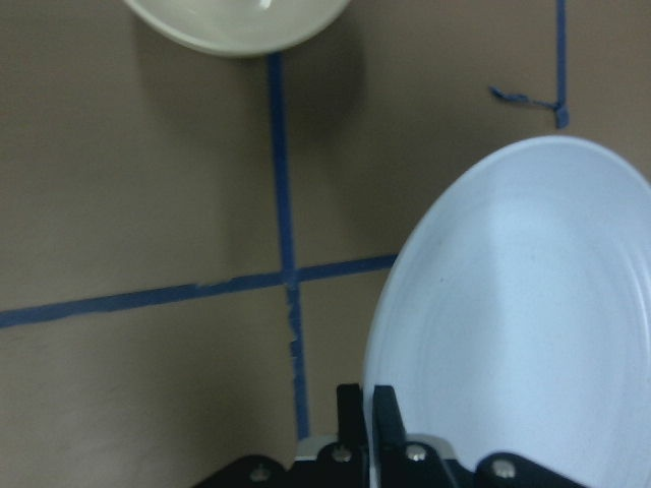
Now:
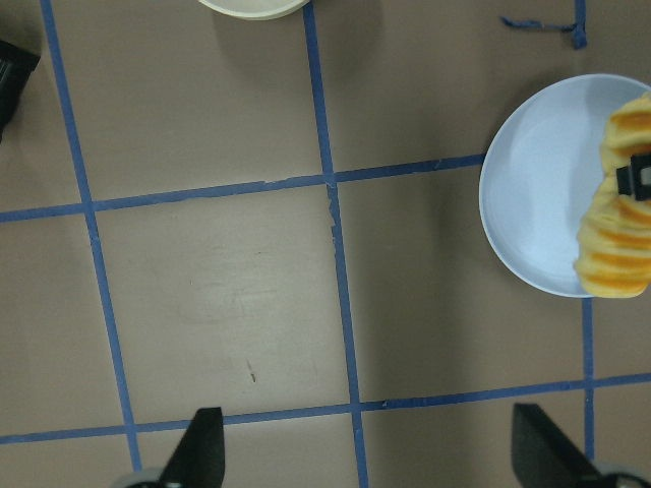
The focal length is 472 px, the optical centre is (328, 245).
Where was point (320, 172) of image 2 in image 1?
[278, 268]
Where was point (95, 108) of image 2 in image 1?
out of view
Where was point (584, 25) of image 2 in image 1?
[565, 105]
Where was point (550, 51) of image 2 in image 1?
[535, 130]
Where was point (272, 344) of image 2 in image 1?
out of view
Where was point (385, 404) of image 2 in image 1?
out of view
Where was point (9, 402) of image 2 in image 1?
out of view
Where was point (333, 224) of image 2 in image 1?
[292, 338]
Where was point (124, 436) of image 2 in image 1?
out of view
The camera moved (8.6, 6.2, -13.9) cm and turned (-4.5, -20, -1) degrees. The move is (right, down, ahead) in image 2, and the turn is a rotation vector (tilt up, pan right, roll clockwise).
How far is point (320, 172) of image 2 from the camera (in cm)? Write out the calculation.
Same point in image 1: (278, 268)
Lens distortion: small
Without the rotation = (278, 268) rotated by (4.5, 20, 1) degrees = (445, 231)
Shift in x = 445 - 320 = 125 px
Pixels from centre = 445 - 328 = 117 px
Depth = (focal length * move right - pixels from centre * move ahead) / shift = (472 * 8.6 - 117 * (-13.9)) / 125 = (4059.2 - (-1626.3)) / 125 = 5685.5 / 125 = 45.5 cm
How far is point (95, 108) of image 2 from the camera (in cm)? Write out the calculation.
Same point in image 1: out of view, so can't triangulate
Depth ~ 44.9 cm
